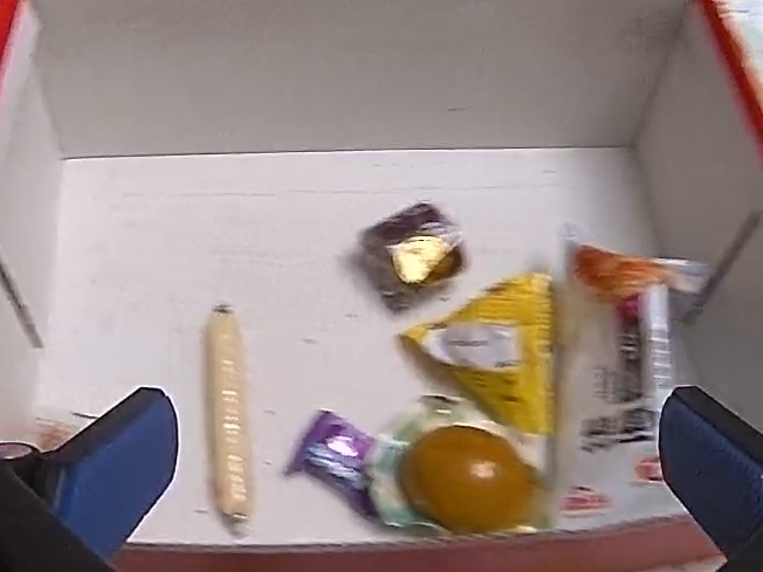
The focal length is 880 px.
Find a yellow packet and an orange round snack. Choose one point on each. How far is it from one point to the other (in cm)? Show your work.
Yellow packet: pixel (496, 343), depth: about 30.7 cm
Orange round snack: pixel (464, 475), depth: about 28.0 cm
Gap in the image plane: about 4.2 cm
Depth gap = 30.7 - 28.0 = 2.7 cm
Total distance = sqrt(gap in the image plane^2 + depth gap^2) = sqrt(4.2^2 + 2.7^2) = 5.0 cm
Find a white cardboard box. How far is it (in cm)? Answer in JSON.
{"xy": [184, 137], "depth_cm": 37.4}
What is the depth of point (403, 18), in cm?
34.1
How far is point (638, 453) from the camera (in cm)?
27.5
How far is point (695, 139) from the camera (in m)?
0.346
